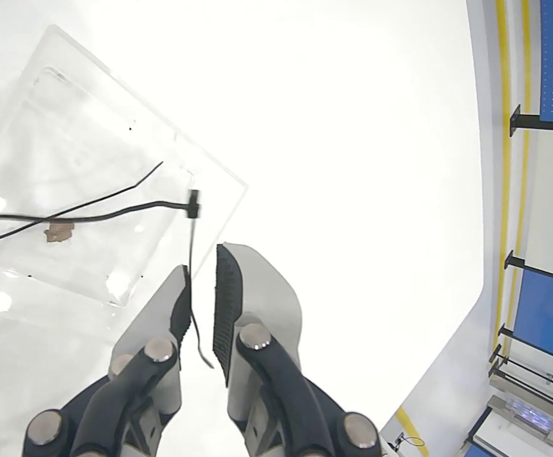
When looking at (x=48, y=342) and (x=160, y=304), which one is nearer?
(x=160, y=304)

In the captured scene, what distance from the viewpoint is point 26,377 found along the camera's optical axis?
138 mm

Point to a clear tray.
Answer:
(82, 103)

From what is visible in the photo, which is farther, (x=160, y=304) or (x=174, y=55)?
(x=174, y=55)

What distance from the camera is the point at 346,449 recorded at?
6.5 centimetres

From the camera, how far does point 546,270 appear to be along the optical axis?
113.75 inches

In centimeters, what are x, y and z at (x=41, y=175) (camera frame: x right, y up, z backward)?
(-10.6, 2.4, -12.4)

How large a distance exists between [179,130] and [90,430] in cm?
14.6

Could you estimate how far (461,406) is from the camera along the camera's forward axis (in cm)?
350.8

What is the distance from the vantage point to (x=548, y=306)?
3.143 metres

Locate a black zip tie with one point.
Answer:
(191,245)

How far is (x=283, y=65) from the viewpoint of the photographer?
20.5 cm

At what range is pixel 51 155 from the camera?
125 millimetres

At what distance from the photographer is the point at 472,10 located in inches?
62.69

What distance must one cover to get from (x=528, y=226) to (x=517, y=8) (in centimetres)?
167.1

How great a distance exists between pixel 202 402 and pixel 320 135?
22.5cm

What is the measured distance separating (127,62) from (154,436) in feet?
0.504

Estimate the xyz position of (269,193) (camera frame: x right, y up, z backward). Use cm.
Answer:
(-0.6, 2.1, -22.3)

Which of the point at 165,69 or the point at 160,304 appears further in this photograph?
the point at 165,69
